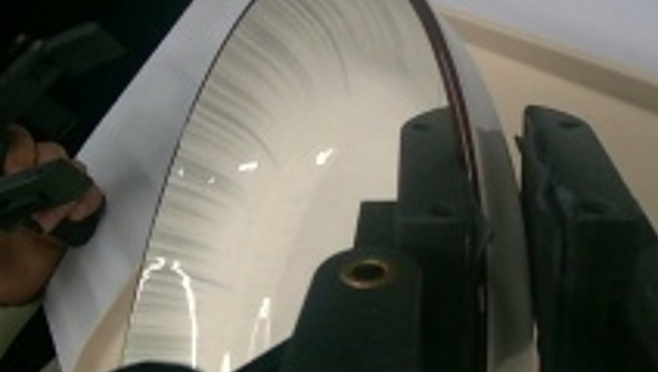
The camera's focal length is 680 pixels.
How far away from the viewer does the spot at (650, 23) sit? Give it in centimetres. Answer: 23.0 cm
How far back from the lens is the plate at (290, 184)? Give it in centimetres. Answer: 21.5 cm
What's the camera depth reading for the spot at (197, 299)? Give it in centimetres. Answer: 22.9 cm
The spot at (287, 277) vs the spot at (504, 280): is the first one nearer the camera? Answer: no
